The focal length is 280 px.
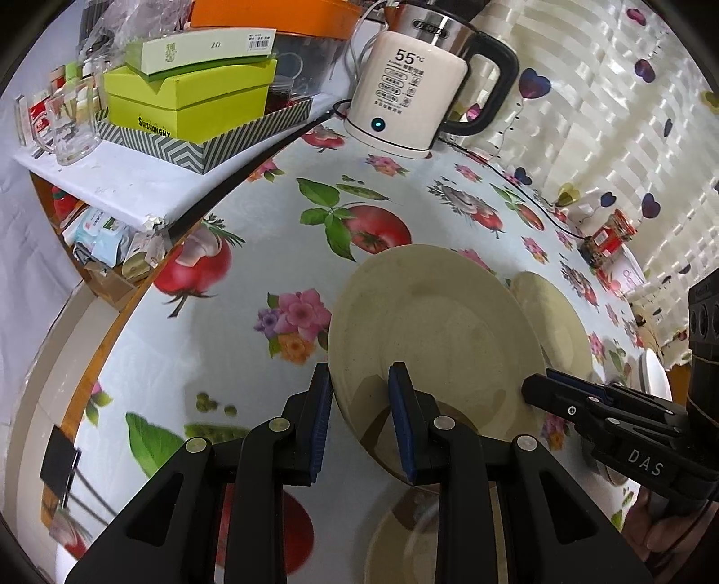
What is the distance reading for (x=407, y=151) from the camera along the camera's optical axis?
35.4cm

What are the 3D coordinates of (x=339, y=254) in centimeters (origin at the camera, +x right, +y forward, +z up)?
(-1.5, 21.9, 3.8)

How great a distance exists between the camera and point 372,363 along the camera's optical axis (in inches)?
5.17

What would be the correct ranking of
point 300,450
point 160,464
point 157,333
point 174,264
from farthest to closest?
1. point 174,264
2. point 157,333
3. point 160,464
4. point 300,450

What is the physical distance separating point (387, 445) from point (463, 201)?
329 mm

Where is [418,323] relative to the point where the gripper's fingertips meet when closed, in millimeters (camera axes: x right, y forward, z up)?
(36, 28, 22)

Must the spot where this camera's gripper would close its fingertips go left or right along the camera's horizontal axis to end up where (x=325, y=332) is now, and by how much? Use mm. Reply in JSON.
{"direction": "left", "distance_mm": 21}

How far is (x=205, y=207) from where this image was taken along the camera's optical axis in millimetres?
242

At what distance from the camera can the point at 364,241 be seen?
0.235 metres

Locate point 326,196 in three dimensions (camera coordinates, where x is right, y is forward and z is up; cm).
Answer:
(-3.0, 25.3, 10.1)

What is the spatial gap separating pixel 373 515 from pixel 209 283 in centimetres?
18.3

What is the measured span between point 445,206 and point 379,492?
0.304m

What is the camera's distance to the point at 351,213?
0.250 meters

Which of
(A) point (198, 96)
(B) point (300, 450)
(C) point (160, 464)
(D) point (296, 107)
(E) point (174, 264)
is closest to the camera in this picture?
(B) point (300, 450)

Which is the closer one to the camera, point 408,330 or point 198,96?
point 408,330

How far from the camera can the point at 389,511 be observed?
11.8cm

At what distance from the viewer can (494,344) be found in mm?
171

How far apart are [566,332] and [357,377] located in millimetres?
274

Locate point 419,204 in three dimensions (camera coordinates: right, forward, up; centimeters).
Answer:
(7.0, 29.5, 11.0)

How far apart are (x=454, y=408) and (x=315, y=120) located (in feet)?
1.523

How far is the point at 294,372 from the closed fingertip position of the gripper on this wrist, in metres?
0.049

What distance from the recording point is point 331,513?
120 mm

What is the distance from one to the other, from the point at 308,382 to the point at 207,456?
0.099 meters

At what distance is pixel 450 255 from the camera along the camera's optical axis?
178mm

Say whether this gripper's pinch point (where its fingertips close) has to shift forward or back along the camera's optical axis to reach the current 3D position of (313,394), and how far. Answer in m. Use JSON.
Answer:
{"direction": "back", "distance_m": 0.035}

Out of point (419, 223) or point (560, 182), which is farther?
point (560, 182)

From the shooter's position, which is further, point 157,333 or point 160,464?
point 157,333
